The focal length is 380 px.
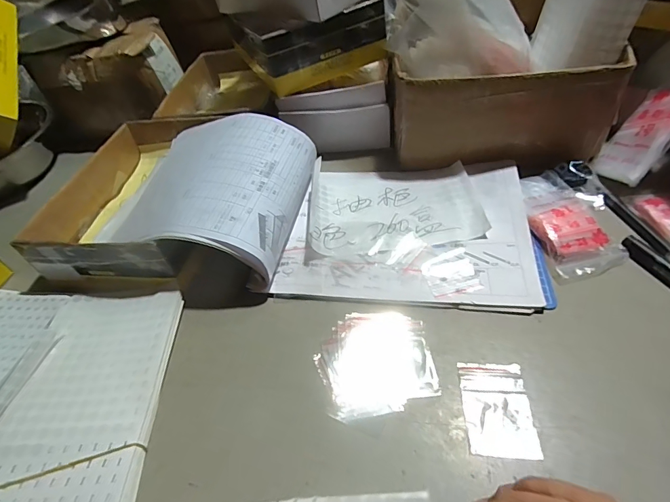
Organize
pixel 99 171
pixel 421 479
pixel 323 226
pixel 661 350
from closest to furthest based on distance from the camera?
pixel 421 479 < pixel 661 350 < pixel 323 226 < pixel 99 171

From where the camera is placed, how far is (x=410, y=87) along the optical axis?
1.436 feet

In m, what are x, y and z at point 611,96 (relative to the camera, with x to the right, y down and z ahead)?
(0.305, -0.170, 0.423)

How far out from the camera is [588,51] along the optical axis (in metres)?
0.45

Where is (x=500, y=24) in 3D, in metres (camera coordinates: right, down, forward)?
(0.192, -0.262, 0.445)

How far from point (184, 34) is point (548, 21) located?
1.919ft

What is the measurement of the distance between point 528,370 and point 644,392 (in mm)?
83

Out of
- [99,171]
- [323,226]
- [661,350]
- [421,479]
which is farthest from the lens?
[99,171]

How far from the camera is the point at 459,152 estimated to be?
0.49 meters

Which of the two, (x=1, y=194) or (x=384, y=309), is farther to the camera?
(x=1, y=194)

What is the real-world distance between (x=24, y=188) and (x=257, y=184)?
446 mm

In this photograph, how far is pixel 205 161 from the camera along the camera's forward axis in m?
0.44

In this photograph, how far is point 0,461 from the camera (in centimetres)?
29.6

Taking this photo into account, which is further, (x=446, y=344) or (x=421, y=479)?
(x=446, y=344)

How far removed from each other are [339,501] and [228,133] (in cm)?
40.2

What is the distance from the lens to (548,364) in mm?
317

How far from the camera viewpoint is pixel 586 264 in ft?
1.21

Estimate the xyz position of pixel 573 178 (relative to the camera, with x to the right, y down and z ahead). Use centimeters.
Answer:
(28.1, -8.5, 45.2)

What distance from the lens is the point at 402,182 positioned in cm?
50.4

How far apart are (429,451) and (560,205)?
288 millimetres

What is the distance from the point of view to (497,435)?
11.04 inches

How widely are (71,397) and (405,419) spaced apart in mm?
286

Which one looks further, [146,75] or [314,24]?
[146,75]
